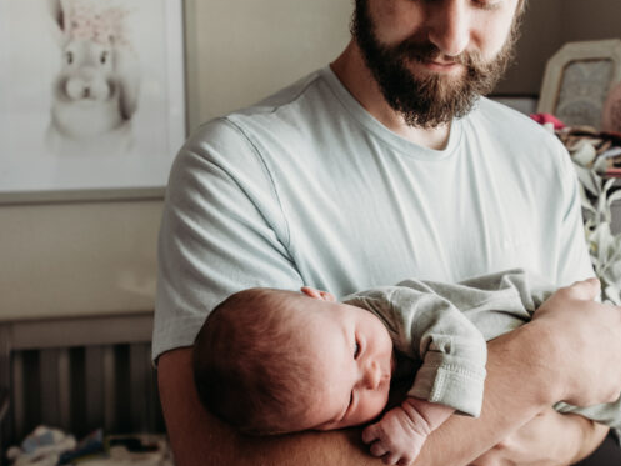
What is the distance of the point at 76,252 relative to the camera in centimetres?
275

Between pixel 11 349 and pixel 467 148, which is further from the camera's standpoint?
pixel 11 349

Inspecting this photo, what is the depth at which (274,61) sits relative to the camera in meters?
2.80

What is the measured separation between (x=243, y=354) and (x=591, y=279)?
0.51m

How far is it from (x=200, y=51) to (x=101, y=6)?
0.98 feet

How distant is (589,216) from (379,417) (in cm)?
76

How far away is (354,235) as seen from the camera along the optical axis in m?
1.04

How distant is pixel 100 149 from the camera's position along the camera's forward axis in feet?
8.92

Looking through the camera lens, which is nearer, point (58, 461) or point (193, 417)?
point (193, 417)

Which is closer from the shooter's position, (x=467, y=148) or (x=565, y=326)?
(x=565, y=326)

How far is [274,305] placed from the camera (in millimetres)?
882

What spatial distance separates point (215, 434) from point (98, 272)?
198 cm

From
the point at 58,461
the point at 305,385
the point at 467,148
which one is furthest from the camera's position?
the point at 58,461

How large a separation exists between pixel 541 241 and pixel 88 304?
1870 mm

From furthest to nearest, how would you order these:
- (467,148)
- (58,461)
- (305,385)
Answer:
(58,461) > (467,148) > (305,385)

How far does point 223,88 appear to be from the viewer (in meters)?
2.78

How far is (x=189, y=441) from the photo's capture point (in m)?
0.89

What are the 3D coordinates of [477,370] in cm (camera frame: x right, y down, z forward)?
(16, 13, 89)

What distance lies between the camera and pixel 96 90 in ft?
8.86

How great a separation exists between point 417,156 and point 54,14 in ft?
6.11

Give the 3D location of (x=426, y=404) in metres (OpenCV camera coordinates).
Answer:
(0.11, 0.17, 0.89)

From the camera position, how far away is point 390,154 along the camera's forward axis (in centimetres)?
108

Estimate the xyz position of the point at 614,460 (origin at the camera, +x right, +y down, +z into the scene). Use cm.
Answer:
(53, 40, 157)
